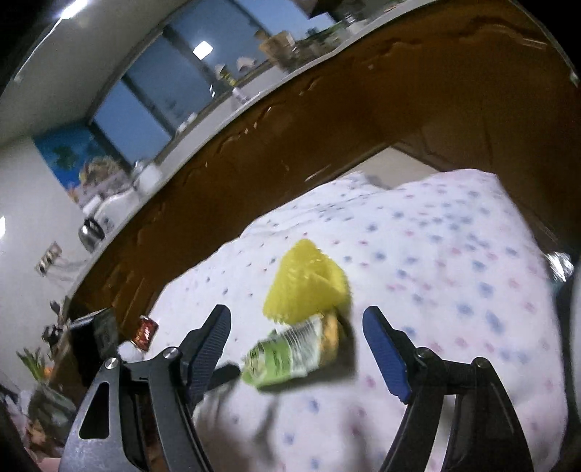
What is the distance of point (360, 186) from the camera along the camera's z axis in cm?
46.3

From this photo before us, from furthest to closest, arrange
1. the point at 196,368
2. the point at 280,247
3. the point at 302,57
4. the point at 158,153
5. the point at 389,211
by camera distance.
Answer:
1. the point at 158,153
2. the point at 302,57
3. the point at 280,247
4. the point at 389,211
5. the point at 196,368

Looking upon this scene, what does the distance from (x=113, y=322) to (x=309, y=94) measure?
4.779 feet

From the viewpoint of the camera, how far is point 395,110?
0.914 metres

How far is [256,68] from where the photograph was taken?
1.375m

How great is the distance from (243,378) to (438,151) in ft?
3.599

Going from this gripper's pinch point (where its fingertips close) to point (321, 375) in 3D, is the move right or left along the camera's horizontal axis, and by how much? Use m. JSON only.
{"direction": "right", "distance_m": 0.024}

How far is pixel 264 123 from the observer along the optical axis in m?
1.246

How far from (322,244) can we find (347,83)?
1345 millimetres

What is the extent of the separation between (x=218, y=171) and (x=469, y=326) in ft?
5.078

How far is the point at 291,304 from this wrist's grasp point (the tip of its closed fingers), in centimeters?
8.3

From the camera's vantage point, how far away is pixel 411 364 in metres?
0.066

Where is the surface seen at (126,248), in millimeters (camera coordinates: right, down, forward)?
(-827, -3, 866)

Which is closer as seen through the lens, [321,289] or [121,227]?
[321,289]

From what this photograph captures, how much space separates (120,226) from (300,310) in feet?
3.642

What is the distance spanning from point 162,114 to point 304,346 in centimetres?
240.9

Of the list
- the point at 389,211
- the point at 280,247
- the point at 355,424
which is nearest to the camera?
the point at 355,424

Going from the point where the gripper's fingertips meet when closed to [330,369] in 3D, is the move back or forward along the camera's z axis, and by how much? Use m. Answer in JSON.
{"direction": "forward", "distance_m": 0.057}

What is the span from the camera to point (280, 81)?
3.559 ft

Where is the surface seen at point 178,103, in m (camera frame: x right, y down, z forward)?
(-1.117, -1.400, 1.591)

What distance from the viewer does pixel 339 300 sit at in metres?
0.213

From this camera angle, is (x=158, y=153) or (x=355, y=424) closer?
(x=355, y=424)

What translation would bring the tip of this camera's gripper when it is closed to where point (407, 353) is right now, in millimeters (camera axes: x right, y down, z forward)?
(42, 3, -57)

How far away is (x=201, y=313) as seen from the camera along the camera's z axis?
40.1cm

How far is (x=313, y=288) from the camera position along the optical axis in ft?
0.659

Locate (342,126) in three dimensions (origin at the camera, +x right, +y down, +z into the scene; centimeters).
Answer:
(31.0, -80.3, 128.8)

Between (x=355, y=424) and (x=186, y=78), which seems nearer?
(x=355, y=424)
